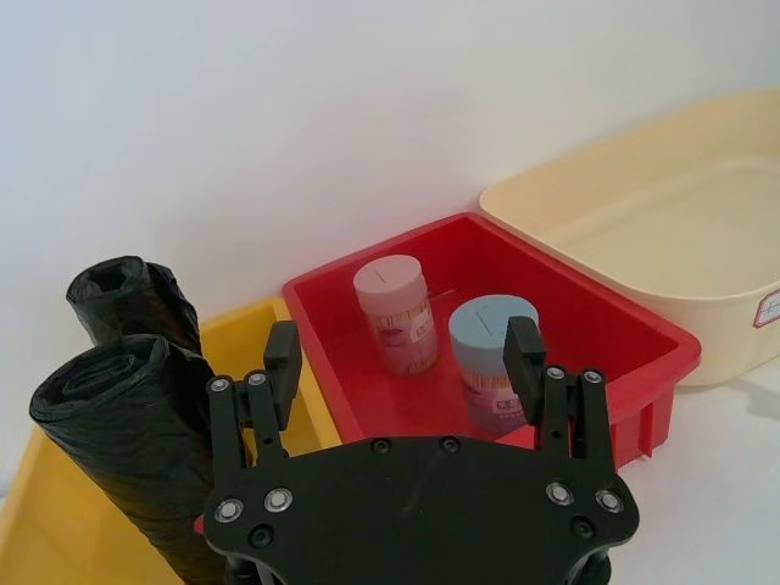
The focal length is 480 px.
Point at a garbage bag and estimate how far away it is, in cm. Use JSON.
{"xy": [126, 295], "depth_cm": 23.8}
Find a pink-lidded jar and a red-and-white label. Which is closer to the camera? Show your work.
Pink-lidded jar: pixel (391, 287), depth ≈ 34.2 cm
Red-and-white label: pixel (768, 313), depth ≈ 29.4 cm
Comparison: 29.4 < 34.2
Closer to the camera: red-and-white label
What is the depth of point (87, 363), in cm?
17.8
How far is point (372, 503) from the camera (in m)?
0.10
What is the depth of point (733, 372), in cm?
32.2
